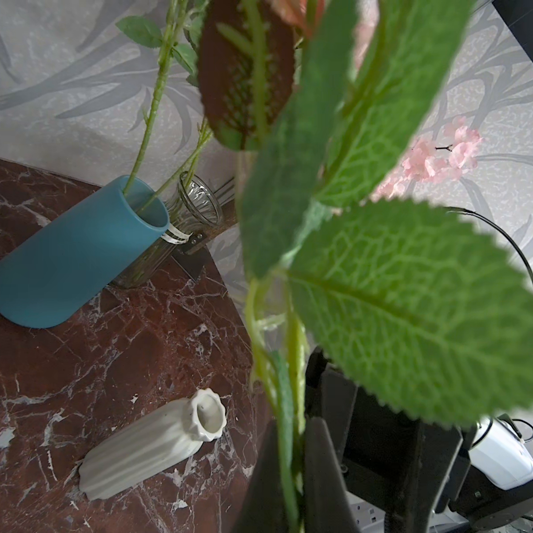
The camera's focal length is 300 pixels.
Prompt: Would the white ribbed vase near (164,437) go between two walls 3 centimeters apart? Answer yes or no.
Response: no

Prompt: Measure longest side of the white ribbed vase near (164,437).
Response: 18.6 centimeters

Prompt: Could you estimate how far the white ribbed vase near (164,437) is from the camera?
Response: 31.0 centimeters

